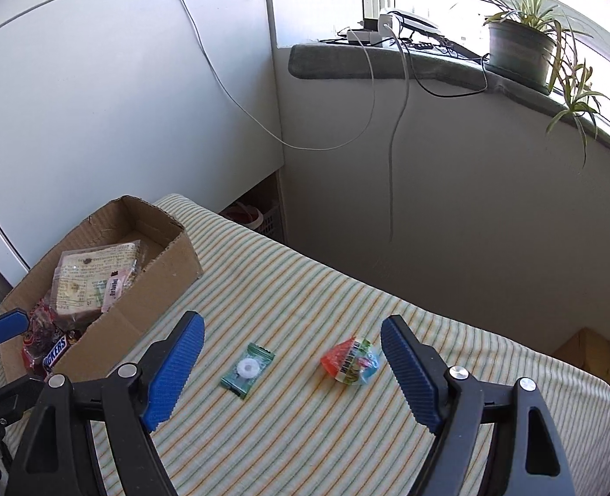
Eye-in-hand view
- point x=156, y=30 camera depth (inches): 10.6
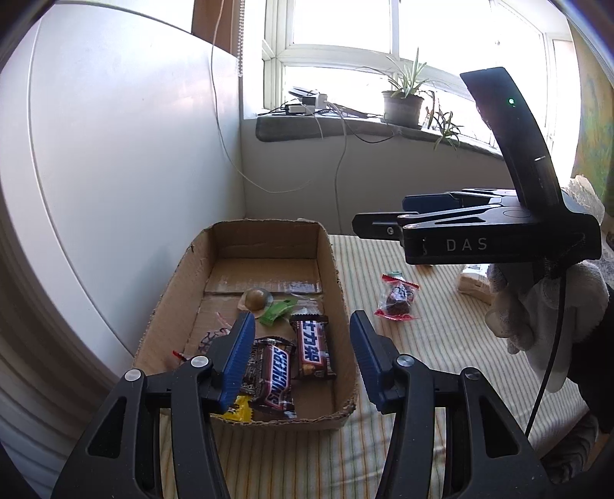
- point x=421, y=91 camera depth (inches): 21.5
